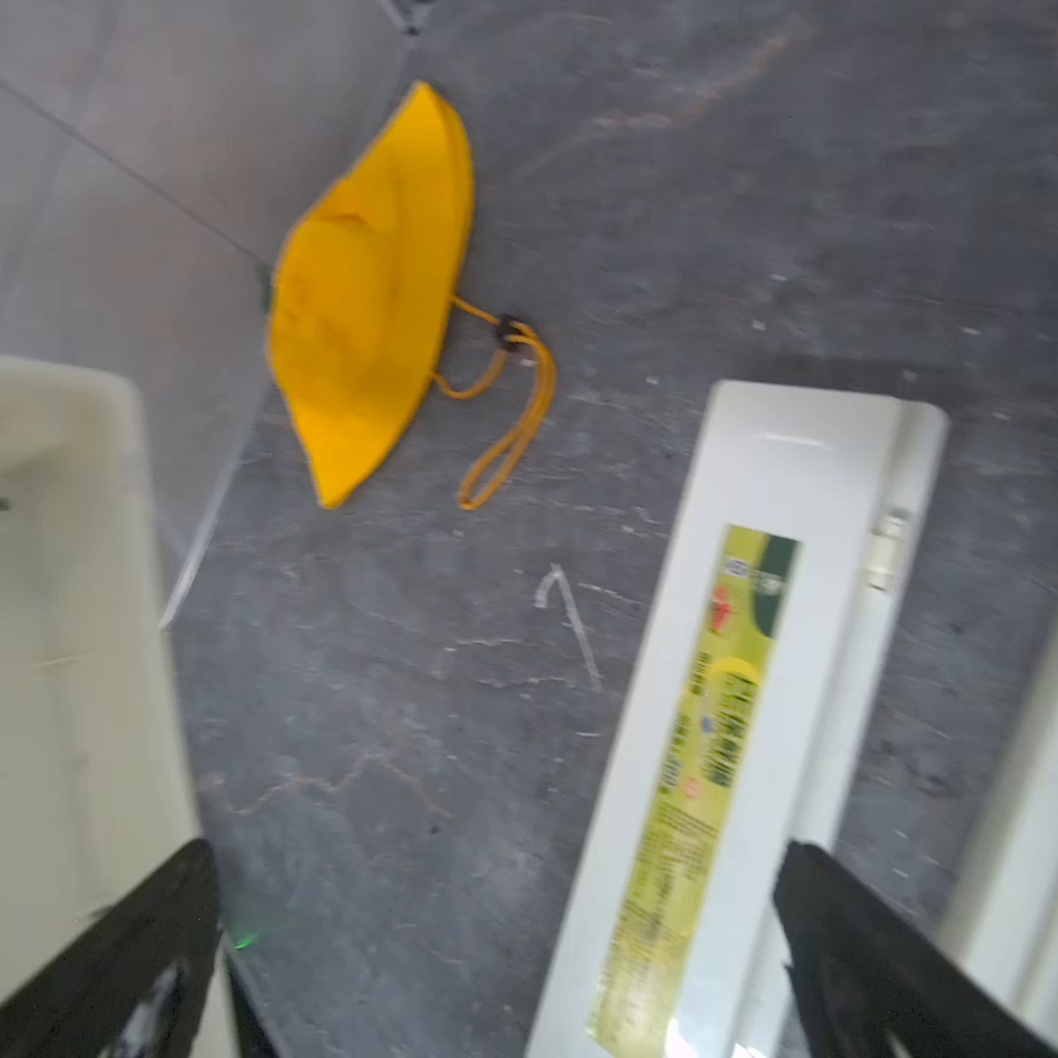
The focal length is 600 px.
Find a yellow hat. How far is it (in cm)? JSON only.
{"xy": [371, 292], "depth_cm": 43.2}
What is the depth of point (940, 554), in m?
0.244
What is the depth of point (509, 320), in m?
0.388
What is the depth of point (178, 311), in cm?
54.7
